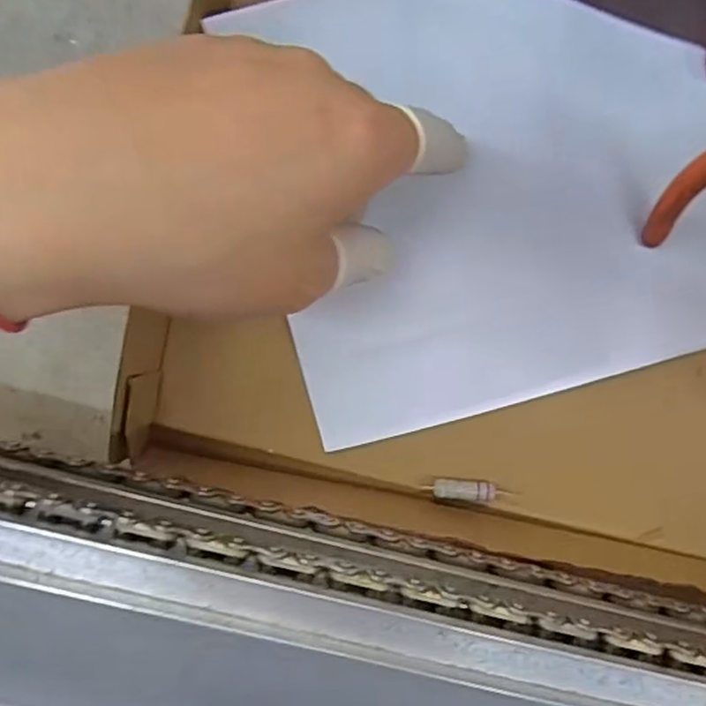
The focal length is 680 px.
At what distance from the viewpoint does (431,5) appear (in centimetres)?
23.2

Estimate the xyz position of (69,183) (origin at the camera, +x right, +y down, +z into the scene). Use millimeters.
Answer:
(-51, -31, 123)

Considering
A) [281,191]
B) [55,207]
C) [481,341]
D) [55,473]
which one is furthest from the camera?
[481,341]

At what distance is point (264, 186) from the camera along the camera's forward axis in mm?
148

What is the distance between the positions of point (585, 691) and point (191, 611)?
0.332 feet

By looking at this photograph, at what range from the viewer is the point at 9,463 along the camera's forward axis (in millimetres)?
189

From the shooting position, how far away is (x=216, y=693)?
0.162m

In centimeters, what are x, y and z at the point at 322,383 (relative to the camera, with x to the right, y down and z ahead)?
(-1.2, 1.2, 26.6)

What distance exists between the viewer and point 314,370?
0.870 feet

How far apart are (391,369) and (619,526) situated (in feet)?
0.381

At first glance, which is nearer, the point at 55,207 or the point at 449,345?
the point at 55,207

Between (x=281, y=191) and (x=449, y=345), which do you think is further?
(x=449, y=345)

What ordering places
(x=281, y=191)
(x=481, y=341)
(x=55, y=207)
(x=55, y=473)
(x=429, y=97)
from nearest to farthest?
(x=55, y=207), (x=281, y=191), (x=55, y=473), (x=429, y=97), (x=481, y=341)

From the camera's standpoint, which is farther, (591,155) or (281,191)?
(591,155)

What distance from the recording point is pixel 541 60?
0.245 metres

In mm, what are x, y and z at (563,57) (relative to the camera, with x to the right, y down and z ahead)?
(76, -107, 246)

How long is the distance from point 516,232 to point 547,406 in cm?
7.1

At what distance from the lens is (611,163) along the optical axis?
25.6cm

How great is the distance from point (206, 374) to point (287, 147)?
132mm

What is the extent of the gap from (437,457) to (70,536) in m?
0.151

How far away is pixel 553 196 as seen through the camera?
25.7 centimetres

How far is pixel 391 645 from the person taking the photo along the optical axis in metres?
0.169

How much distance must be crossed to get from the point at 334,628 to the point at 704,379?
0.622ft
